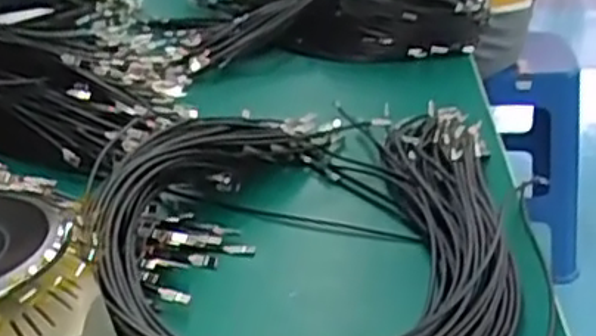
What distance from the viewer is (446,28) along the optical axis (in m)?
1.077

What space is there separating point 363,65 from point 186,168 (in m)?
0.446

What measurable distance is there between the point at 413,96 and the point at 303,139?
0.327 metres

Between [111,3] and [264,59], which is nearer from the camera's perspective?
[264,59]

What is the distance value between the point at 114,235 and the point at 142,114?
1.060 ft

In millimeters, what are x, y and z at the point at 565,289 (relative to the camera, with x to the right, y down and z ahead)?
(604, 275, 1910)

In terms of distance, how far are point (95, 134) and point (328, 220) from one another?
0.265m

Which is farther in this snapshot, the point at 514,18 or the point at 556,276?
the point at 556,276

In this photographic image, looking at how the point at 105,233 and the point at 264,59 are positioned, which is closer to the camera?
the point at 105,233

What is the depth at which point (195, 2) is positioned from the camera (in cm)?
131.0

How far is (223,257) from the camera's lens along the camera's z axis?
660 millimetres

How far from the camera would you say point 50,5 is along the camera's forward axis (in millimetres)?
1284

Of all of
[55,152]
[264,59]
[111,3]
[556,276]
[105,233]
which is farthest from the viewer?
[556,276]

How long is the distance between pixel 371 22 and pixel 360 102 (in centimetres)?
9.9

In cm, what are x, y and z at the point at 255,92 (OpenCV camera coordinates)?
(-5.2, -9.3, 105.8)

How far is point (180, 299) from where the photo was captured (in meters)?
0.598

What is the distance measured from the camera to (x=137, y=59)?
944mm

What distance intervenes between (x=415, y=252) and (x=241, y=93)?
452mm

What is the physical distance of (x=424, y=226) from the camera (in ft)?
2.178

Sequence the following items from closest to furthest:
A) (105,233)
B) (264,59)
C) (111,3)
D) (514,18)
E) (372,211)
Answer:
(105,233)
(372,211)
(264,59)
(111,3)
(514,18)

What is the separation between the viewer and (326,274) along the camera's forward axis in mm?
639

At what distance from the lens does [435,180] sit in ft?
2.357

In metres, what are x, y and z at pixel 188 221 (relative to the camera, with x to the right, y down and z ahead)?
(-0.089, 0.044, 0.695)
